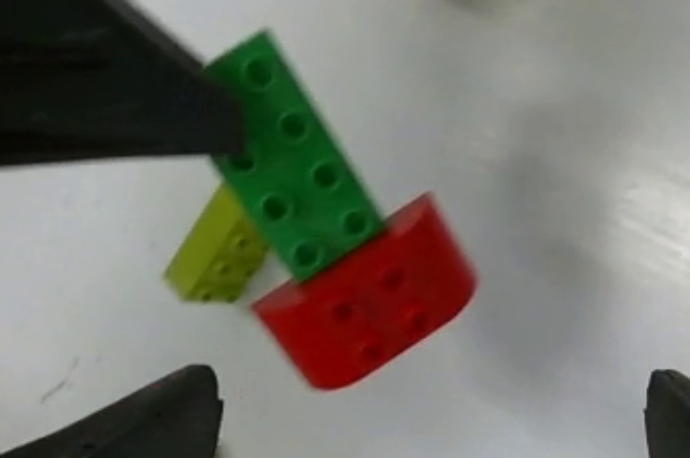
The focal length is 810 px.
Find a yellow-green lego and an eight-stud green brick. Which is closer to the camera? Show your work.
Yellow-green lego: pixel (224, 248), depth ≈ 36.2 cm
Eight-stud green brick: pixel (292, 180), depth ≈ 21.8 cm
Compare the depths: 21.8 < 36.2
Closer: eight-stud green brick
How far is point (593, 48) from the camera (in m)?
0.314
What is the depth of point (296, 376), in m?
0.375
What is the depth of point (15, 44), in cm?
18.1
